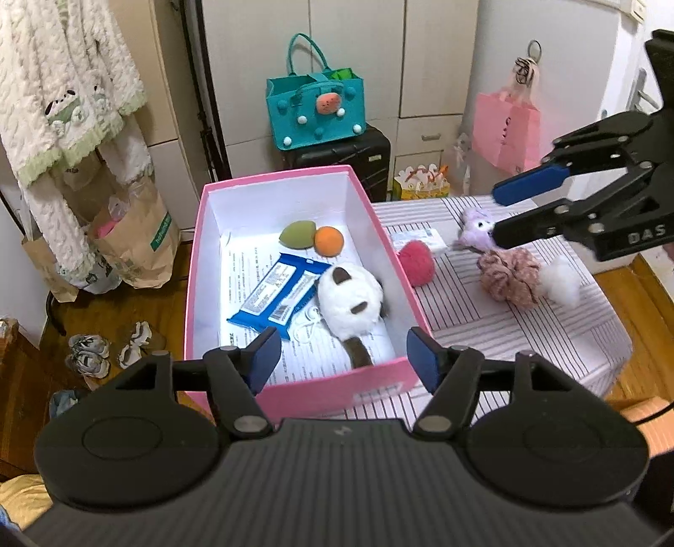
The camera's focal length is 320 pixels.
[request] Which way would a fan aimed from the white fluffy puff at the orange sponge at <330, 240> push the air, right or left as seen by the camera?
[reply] Left.
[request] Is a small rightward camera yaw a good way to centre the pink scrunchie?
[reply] Yes.
